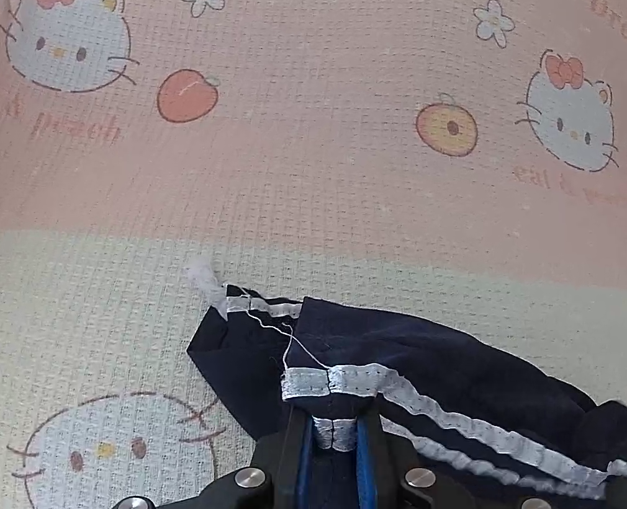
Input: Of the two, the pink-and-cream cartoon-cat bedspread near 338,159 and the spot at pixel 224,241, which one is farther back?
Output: The pink-and-cream cartoon-cat bedspread near 338,159.
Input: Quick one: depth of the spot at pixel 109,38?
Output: 30.5 cm.
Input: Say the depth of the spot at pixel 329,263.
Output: 25.8 cm.
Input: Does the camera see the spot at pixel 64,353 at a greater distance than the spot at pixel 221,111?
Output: No.
